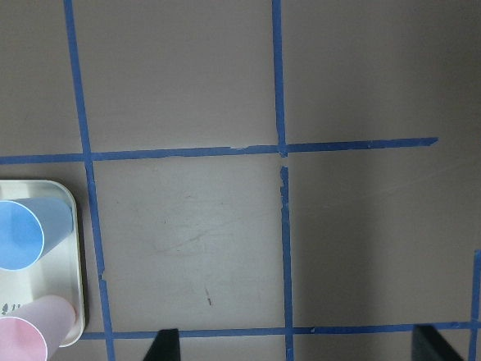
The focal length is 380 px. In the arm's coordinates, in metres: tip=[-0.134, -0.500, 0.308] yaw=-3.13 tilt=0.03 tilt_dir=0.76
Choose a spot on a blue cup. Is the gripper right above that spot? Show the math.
Blue cup: pixel (46, 219)
Going straight down, the gripper lands at: (281, 211)
Gap right in the image ≈ -0.256 m
Gap up in the image ≈ 0.007 m, after correcting for the viewing angle (in raw pixels, the point is below the landing spot)
Image right, in the arm's axes = (cos(yaw), sin(yaw)) = (cos(-3.13), sin(-3.13)) = (-1.000, -0.012)
Image up, in the arm's axes = (-sin(yaw), cos(yaw)) = (0.012, -1.000)
Move = gap right * image right + gap up * image up = -0.256 * (-1.000, -0.012) + 0.007 * (0.012, -1.000) = (0.256, -0.004) m
Goal = tip + move = (-0.134, -0.500) + (0.256, -0.004) = (0.122, -0.504) m
Length of the move = sqrt(0.256^2 + (-0.004)^2) = 0.256 m
Lined up (within 0.02 m)? 0.256 >= 0.02, so no
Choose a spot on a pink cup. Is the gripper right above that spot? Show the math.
Pink cup: pixel (31, 350)
Going straight down, the gripper lands at: (281, 211)
Gap right in the image ≈ -0.310 m
Gap up in the image ≈ -0.162 m
Image right, in the arm's axes = (cos(yaw), sin(yaw)) = (cos(-3.13), sin(-3.13)) = (-1.000, -0.012)
Image up, in the arm's axes = (-sin(yaw), cos(yaw)) = (0.012, -1.000)
Move = gap right * image right + gap up * image up = -0.310 * (-1.000, -0.012) + (-0.162) * (0.012, -1.000) = (0.308, 0.166) m
Goal = tip + move = (-0.134, -0.500) + (0.308, 0.166) = (0.174, -0.334) m
Length of the move = sqrt(0.308^2 + 0.166^2) = 0.350 m
Lined up (within 0.02 m)? 0.350 >= 0.02, so no
